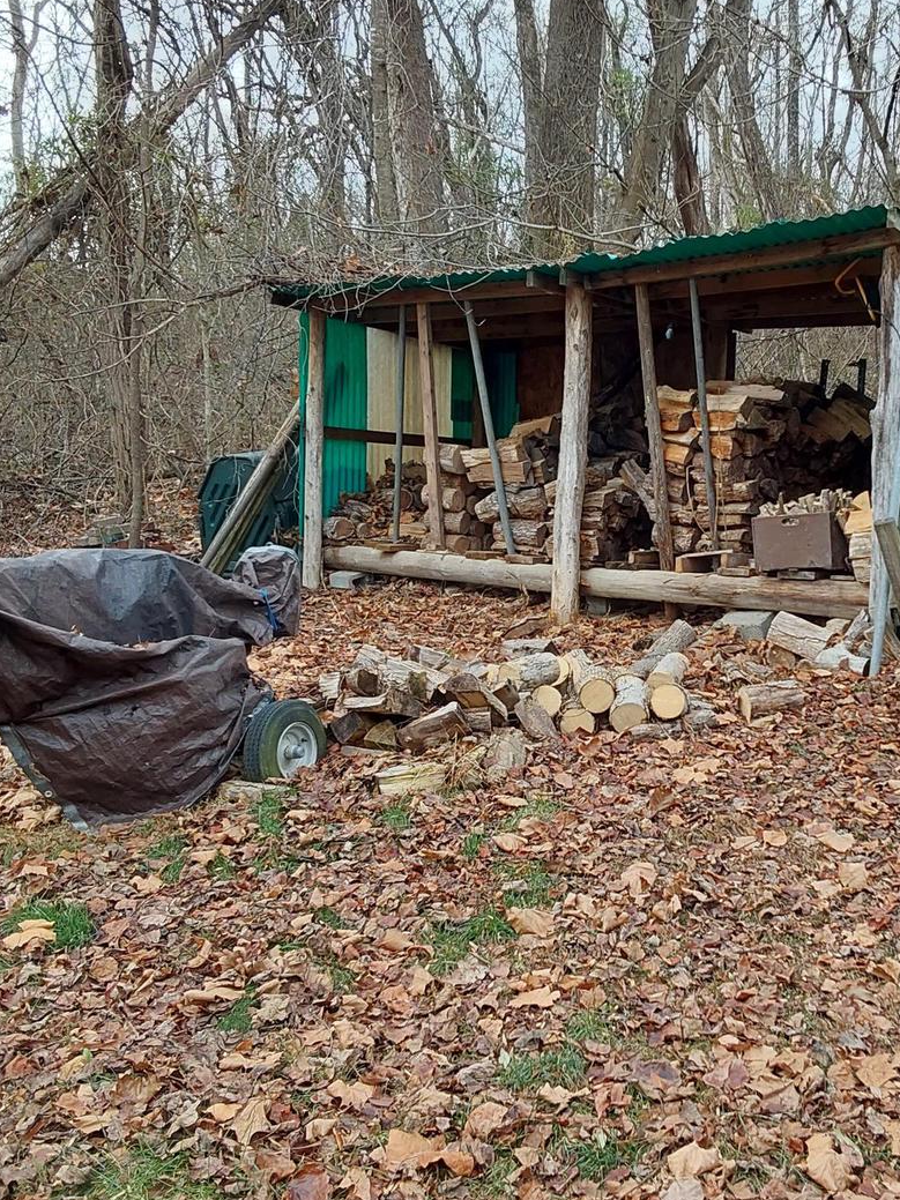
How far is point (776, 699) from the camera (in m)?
5.385
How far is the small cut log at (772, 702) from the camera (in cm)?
545.0
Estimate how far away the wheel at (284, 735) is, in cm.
540.0
